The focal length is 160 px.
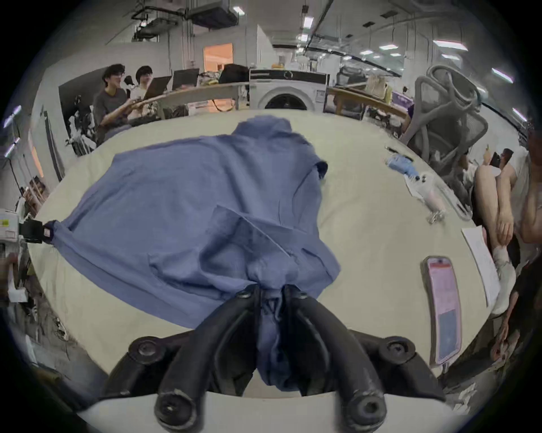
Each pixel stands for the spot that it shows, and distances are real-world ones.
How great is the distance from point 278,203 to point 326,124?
580mm

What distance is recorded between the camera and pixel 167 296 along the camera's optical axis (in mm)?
116

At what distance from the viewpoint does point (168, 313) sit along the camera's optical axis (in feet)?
0.356

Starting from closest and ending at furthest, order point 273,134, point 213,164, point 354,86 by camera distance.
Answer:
1. point 213,164
2. point 273,134
3. point 354,86

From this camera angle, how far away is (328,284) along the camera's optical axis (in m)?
0.143

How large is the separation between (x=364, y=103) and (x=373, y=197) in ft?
3.959

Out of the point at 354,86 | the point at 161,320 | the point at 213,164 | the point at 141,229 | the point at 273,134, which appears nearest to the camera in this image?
the point at 161,320

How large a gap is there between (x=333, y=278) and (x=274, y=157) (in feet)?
0.731

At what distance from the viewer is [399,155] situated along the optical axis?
425mm

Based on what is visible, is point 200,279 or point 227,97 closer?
point 200,279

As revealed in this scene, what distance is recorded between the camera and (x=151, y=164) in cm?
27.6

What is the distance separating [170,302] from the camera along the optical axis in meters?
0.113

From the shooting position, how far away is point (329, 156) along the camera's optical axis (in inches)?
13.63

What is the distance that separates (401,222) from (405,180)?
0.606 feet

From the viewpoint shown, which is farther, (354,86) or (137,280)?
(354,86)

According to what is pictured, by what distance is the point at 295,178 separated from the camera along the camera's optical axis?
237 millimetres

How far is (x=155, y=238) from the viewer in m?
0.161

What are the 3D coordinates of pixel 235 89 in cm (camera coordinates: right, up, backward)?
(-26.1, 94.7, -93.4)

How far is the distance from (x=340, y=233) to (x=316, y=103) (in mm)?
1241

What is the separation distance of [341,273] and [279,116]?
728 millimetres

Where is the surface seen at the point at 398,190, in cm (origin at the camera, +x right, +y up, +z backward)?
(27.6, 5.6, -27.3)

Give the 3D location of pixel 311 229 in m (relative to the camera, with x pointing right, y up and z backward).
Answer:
(0.051, -0.015, -0.196)
